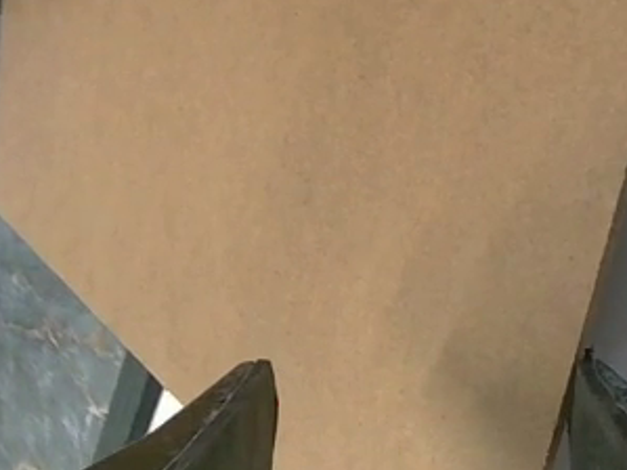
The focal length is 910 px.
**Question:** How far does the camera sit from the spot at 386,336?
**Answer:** About 0.180 m.

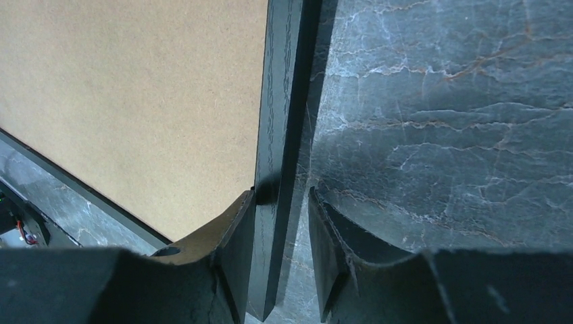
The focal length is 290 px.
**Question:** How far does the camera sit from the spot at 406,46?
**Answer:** About 0.104 m.

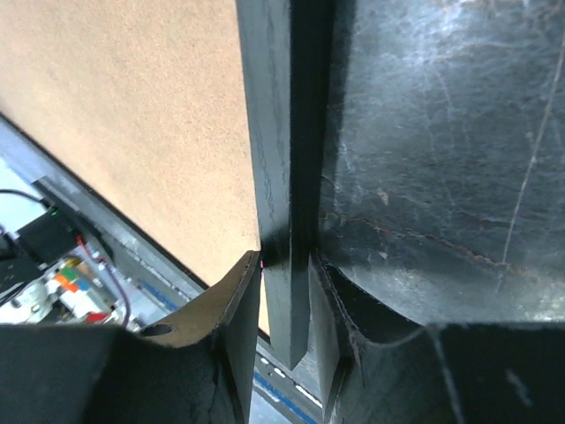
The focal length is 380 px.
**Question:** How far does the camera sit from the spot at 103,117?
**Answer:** About 0.198 m.

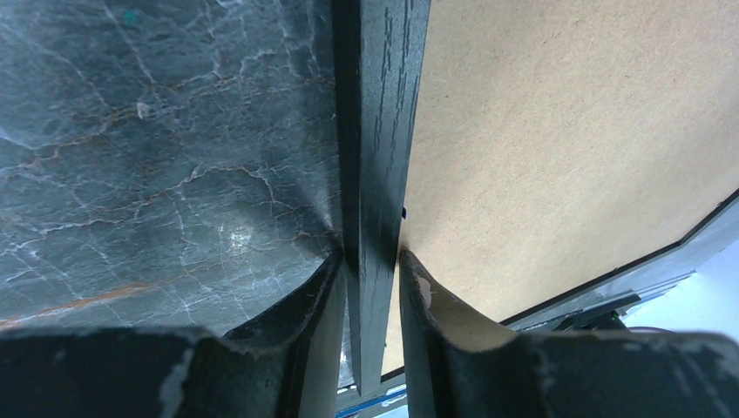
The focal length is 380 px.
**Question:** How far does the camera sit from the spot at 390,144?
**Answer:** About 0.102 m.

